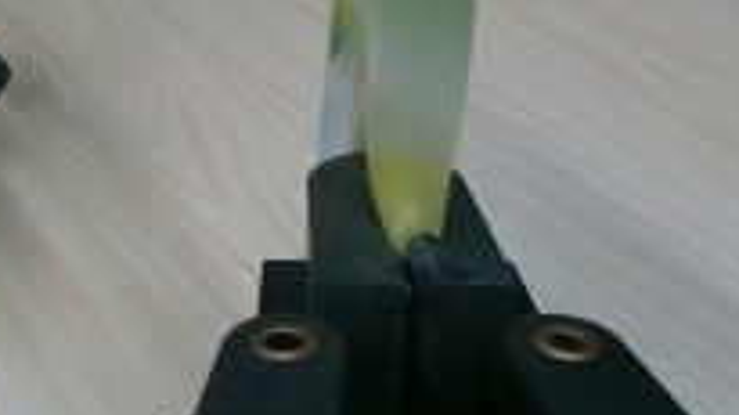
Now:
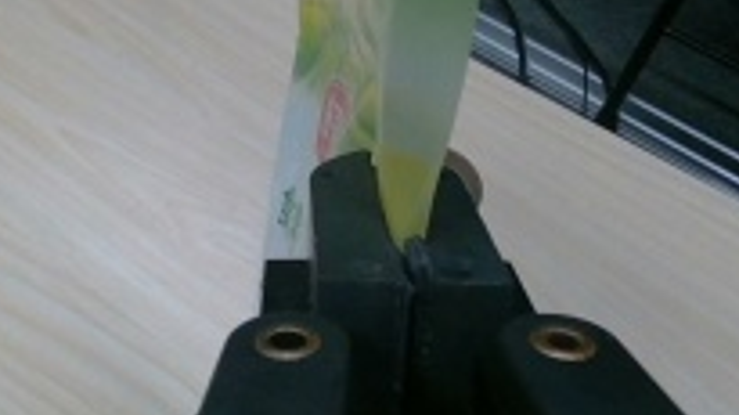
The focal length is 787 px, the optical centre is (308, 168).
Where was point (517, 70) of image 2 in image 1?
out of view
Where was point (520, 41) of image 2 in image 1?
out of view
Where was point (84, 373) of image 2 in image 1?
[723, 324]
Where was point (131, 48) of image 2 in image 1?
out of view
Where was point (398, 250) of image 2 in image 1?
on the gripper
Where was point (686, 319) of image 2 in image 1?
out of view
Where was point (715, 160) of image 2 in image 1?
out of view
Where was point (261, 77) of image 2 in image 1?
out of view
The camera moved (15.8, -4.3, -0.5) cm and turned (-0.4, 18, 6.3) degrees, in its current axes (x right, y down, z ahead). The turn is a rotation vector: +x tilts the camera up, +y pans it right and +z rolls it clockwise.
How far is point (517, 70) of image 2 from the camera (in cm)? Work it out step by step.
Match in image 1: out of view, so can't triangulate
Estimated depth ≈ 128.1 cm
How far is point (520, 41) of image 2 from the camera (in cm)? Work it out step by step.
Match in image 1: out of view, so can't triangulate
Estimated depth ≈ 129.7 cm
